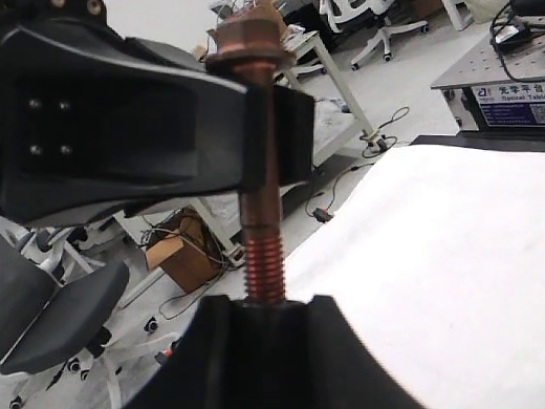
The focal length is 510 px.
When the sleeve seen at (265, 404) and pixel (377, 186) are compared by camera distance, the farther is pixel (377, 186).
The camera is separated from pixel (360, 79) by 3.36m.
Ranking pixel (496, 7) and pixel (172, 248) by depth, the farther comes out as pixel (496, 7).
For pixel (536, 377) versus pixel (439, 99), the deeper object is pixel (439, 99).
